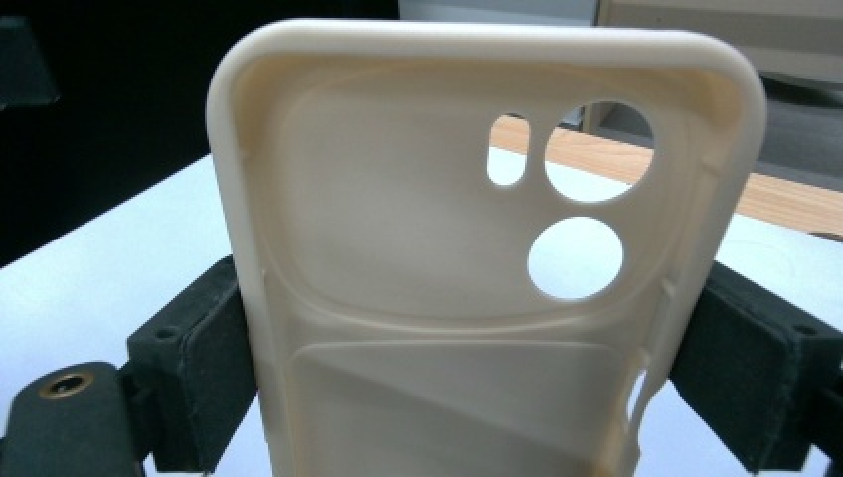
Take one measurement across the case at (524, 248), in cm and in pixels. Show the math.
Real size ≈ 8.1 cm
Edge pixels: (233, 248), (716, 248)
Apparent size = 716 - 233 = 483 px
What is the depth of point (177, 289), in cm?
33.0
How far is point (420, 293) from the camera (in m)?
0.08
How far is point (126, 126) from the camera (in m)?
0.99
